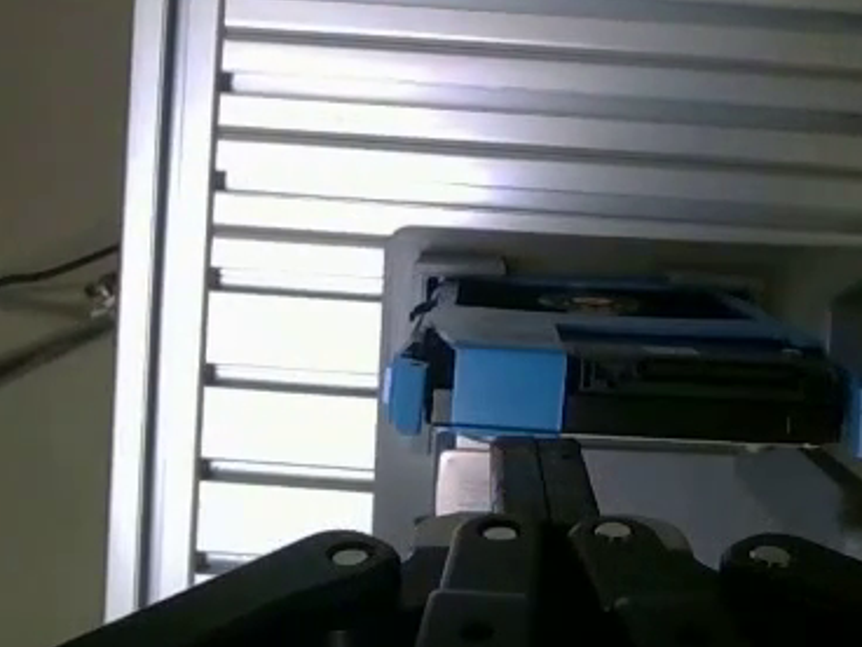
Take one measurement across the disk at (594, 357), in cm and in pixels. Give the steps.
Real size ≈ 10.8 cm
Endpoints: (397, 354), (835, 362)
Size in pixels = sqrt((835 - 397)^2 + (362 - 354)^2) = 438 px
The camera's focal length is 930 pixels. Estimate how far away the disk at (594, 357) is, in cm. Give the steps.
Depth = focal length * real size / size in pixels = 930 * 10.8 / 438 = 22.9 cm
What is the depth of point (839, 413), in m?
0.220
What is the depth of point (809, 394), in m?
0.221
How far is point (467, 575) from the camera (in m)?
0.105
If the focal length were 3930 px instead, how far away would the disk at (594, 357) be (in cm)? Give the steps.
Depth = focal length * real size / size in pixels = 3930 * 10.8 / 438 = 96.9 cm
